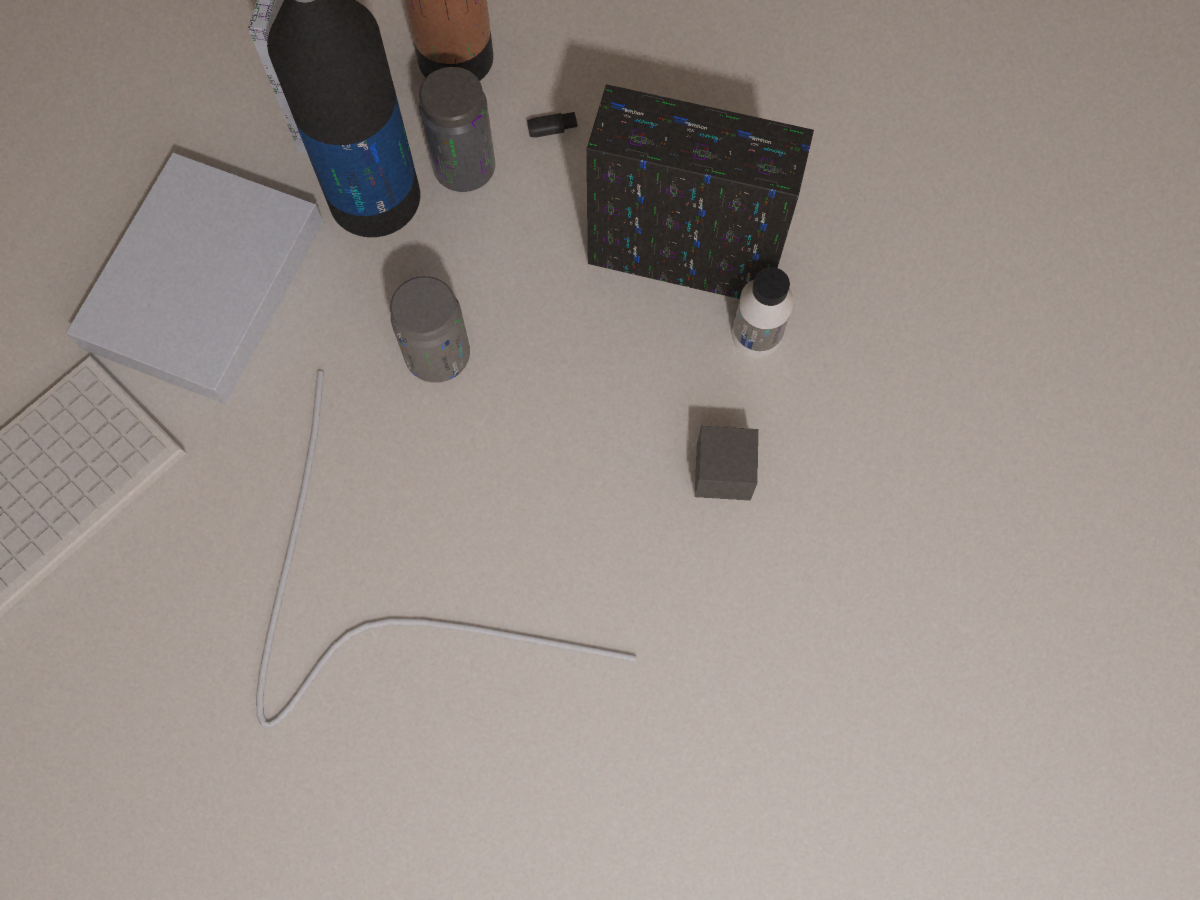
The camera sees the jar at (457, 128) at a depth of 1086mm.
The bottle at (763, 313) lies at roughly 1053mm from the camera.
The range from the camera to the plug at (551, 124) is 1193mm.
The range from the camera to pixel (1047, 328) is 1139mm.
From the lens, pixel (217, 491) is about 1085mm away.
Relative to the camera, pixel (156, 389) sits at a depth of 1117mm.
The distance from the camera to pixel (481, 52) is 1192mm.
